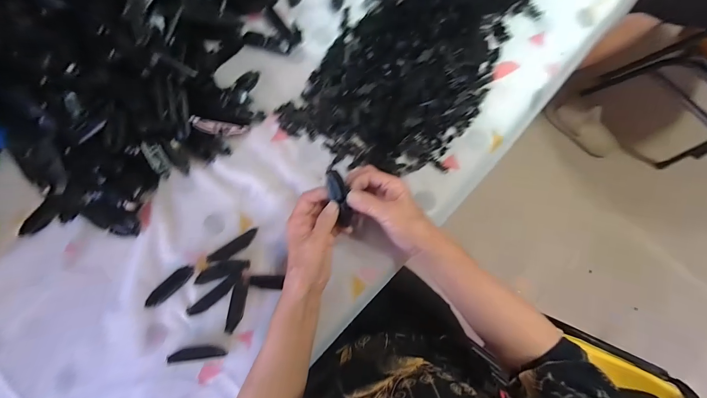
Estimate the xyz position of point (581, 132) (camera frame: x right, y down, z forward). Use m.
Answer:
(0.728, -0.212, 0.988)

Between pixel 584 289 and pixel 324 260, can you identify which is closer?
pixel 324 260

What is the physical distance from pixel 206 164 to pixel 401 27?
1.158 feet

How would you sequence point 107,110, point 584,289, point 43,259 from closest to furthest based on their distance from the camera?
point 107,110 < point 43,259 < point 584,289

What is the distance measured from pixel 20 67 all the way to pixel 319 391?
59.1cm

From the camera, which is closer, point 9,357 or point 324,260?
point 324,260

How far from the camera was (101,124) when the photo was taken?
0.41m

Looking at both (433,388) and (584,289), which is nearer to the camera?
(433,388)

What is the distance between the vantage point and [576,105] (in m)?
1.00

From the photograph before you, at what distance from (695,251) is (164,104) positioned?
1453mm

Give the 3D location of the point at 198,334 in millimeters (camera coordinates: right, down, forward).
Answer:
(-215, 188, 430)

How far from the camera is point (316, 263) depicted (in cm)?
37.7

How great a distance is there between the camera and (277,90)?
18.74 inches

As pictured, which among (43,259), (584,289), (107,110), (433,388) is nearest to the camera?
(433,388)

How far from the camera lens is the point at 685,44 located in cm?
75.4

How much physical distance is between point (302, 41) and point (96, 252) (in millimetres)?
450

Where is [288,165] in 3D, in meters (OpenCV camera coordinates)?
(-0.097, -0.050, 0.465)

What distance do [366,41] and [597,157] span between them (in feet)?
3.08

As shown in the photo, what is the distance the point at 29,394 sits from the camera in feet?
1.41

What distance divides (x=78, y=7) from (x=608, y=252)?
1.34 meters

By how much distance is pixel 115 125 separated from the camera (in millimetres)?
419

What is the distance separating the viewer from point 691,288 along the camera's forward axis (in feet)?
3.11

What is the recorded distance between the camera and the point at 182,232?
451 millimetres
